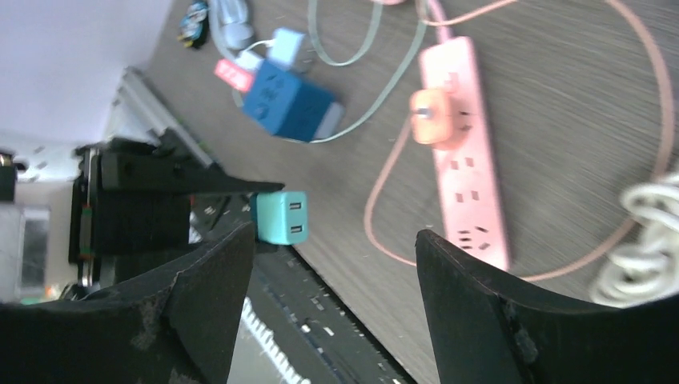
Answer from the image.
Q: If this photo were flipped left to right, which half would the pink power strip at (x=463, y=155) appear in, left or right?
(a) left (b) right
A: a
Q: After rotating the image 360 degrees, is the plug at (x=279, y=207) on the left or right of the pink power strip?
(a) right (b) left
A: b
